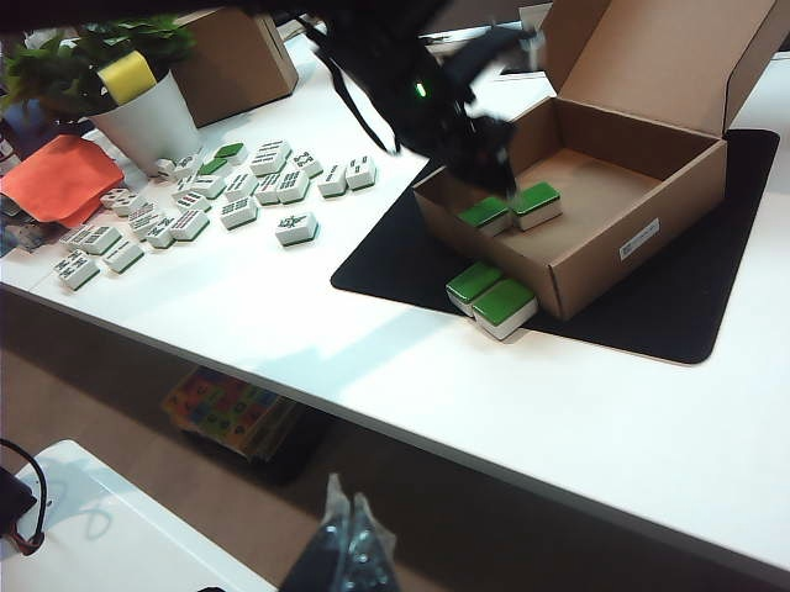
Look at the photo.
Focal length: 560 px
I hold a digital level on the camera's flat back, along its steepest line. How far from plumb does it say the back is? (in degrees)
Approx. 40 degrees

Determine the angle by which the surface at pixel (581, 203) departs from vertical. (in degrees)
Approx. 90 degrees

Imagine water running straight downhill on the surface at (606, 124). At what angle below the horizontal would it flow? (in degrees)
Approx. 88 degrees

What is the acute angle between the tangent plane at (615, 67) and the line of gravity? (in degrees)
Approx. 53 degrees

